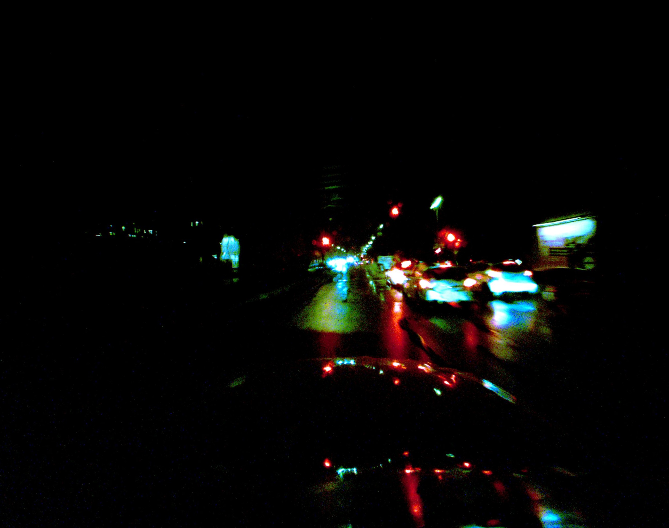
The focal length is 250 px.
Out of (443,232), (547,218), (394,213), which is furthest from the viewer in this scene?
(443,232)

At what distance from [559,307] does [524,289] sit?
3325 mm

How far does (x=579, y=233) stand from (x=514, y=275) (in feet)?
21.7

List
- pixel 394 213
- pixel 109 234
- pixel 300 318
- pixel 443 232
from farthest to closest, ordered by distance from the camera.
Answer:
pixel 443 232 > pixel 109 234 > pixel 394 213 > pixel 300 318

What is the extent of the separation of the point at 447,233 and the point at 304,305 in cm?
3566

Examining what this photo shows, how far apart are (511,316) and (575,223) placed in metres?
7.68

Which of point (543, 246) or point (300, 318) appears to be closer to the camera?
point (300, 318)

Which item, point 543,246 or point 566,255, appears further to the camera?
point 543,246

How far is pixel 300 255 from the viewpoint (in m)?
15.8

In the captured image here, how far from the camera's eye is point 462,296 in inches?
298

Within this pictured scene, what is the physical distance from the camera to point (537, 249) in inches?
612

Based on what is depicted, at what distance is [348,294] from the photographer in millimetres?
10981

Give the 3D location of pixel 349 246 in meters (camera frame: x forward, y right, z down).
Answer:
(57.03, 2.33, -3.55)

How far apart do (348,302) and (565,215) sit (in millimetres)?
13092

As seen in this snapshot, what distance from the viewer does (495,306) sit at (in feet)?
25.8

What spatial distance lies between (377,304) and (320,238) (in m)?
15.8

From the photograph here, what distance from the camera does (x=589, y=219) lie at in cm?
1205

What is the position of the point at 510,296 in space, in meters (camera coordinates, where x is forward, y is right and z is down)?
(9.53, 6.51, 1.28)

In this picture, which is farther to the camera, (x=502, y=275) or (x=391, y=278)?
(x=391, y=278)

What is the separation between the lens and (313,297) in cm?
1061

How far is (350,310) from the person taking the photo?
7.58 meters

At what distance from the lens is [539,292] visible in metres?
9.25

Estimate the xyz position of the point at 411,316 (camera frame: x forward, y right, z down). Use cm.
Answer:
(689, 198, 146)
